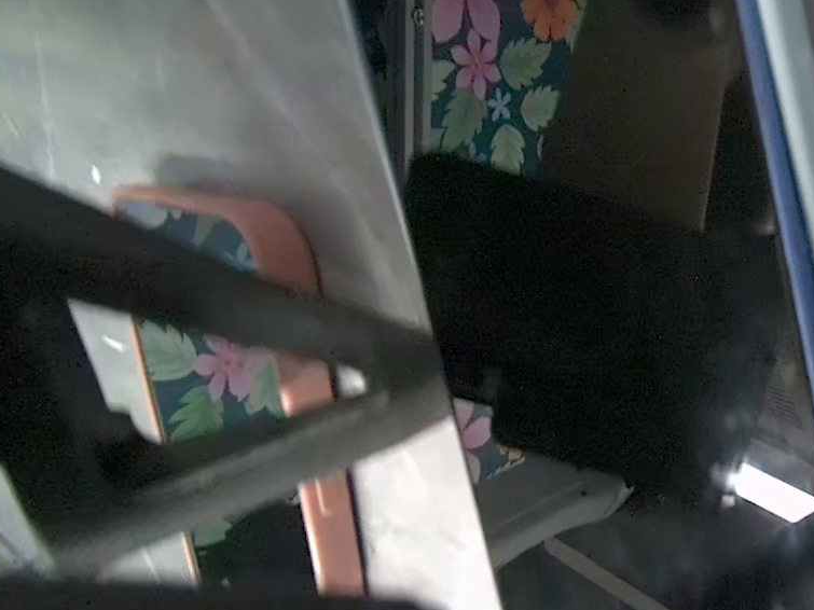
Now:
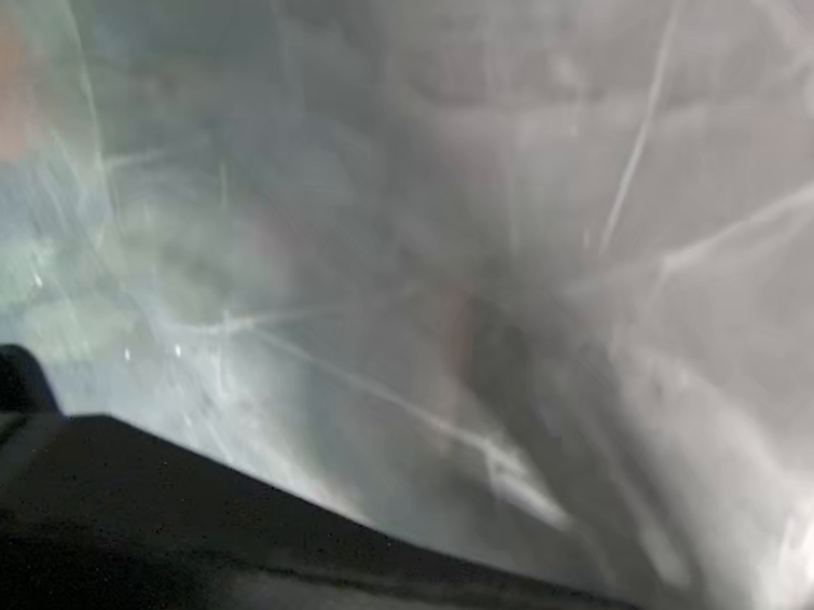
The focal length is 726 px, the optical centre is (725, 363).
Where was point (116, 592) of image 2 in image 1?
moved
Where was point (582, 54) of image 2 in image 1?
out of view
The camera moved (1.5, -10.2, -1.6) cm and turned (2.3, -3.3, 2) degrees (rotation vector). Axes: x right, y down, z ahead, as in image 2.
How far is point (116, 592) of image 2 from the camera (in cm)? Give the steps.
Same point in image 1: it moved, so can't triangulate
Depth by eye ≈ 8.0 cm
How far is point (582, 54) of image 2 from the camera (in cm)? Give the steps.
Same point in image 1: out of view, so can't triangulate
Depth by eye ≈ 8.8 cm
